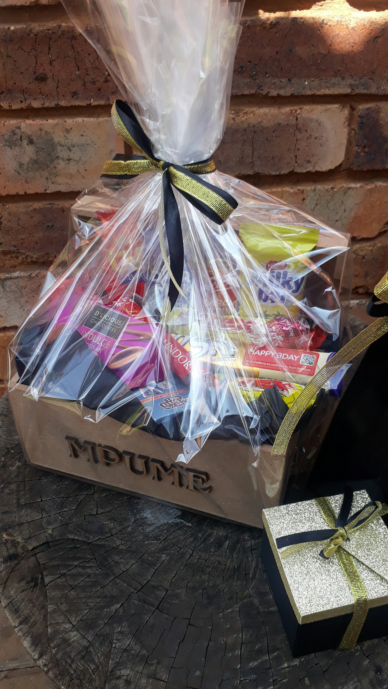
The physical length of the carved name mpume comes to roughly 0.129 m.
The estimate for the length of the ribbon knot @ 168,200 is 0.171 m.
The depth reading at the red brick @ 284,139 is 0.745 m.
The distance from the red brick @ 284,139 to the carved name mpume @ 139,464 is 0.442 m.
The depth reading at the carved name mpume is 0.525 m.
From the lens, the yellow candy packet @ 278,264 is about 0.584 m away.
